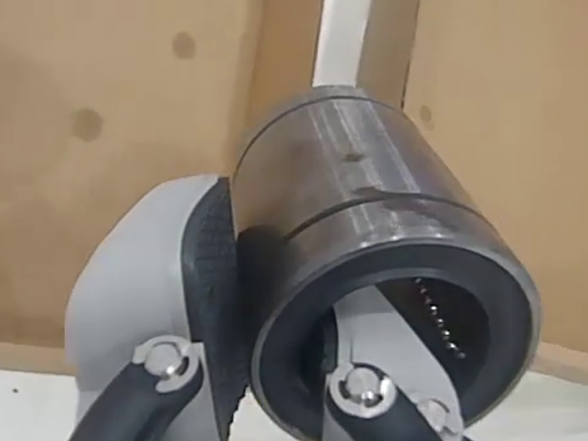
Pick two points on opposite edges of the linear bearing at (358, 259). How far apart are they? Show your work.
True size ≈ 5.1 cm
Edges: (238, 276), (503, 239)
Size in the image = √((503 − 238)² + (276 − 239)²) = 268 px
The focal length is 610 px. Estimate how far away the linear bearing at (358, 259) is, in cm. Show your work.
Depth = focal length × true size ÷ size in the image = 610 × 5.1 ÷ 268 = 11.6 cm
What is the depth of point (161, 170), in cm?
26.4
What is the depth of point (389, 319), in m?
0.11
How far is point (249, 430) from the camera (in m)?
0.26
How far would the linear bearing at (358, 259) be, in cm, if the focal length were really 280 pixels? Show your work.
Depth = focal length × true size ÷ size in the image = 280 × 5.1 ÷ 268 = 5.3 cm
